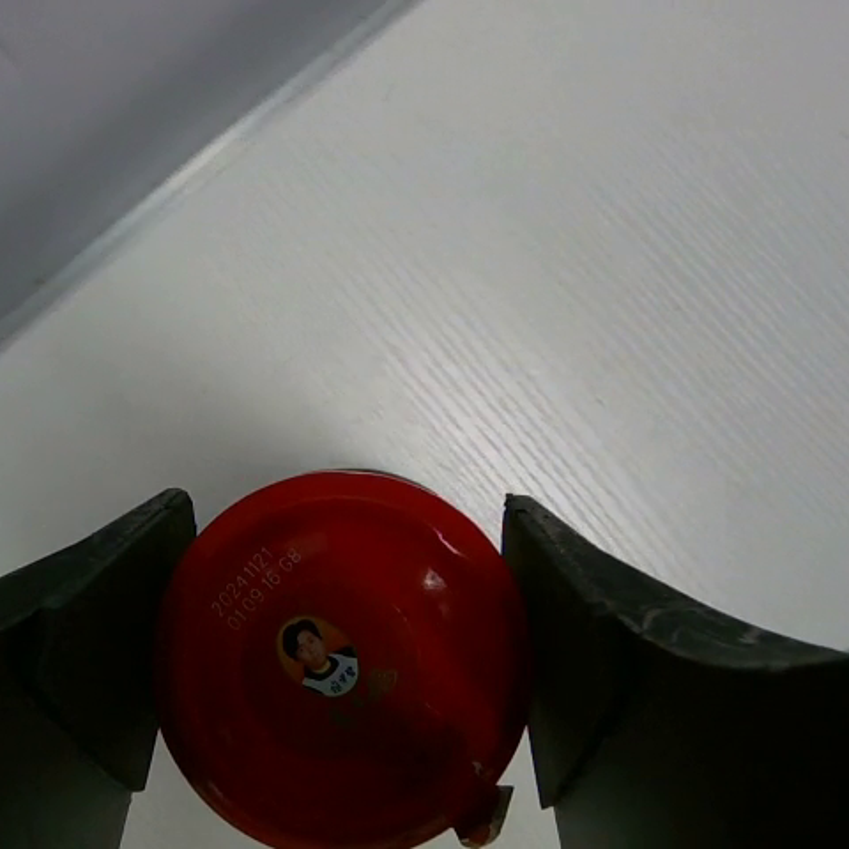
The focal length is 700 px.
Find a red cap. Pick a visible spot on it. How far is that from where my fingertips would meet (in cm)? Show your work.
Where the fingertips would meet: pixel (347, 509), depth ≈ 14.9 cm
Red cap: pixel (344, 688), depth ≈ 10.4 cm
Ahead = object depth − fingertip depth = 10.4 − 14.9 = -4.5 cm
Right of the fingertips ≈ 0.1 cm
Down from the fingertips ≈ 2.2 cm
Distance = √(ahead² + right² + down²) = √((-4.5)² + 0.1² + 2.2²) = 5.0 cm
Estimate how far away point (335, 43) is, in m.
0.270
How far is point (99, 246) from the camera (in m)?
0.257
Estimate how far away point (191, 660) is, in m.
0.105
